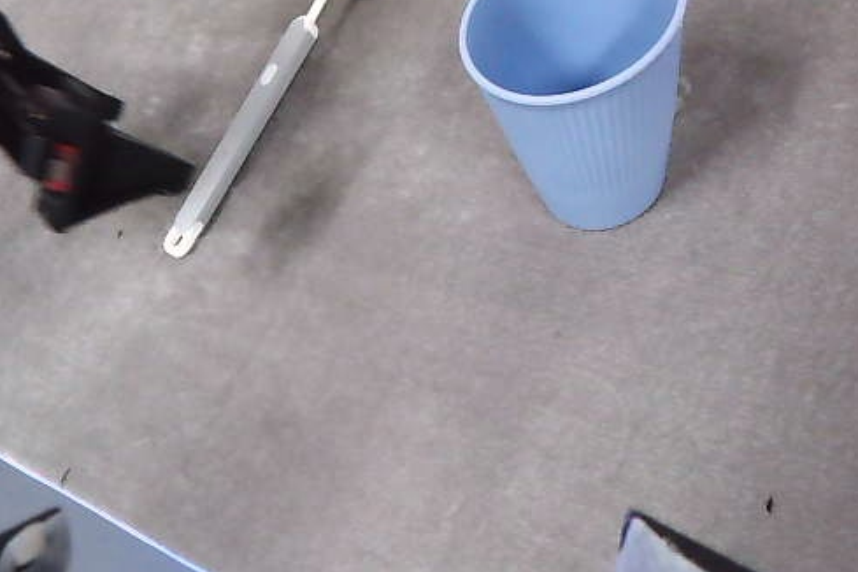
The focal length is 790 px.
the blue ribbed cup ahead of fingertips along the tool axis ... 0.258 m.
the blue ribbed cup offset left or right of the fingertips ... 0.097 m right.
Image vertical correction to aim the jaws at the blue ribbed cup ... Up.
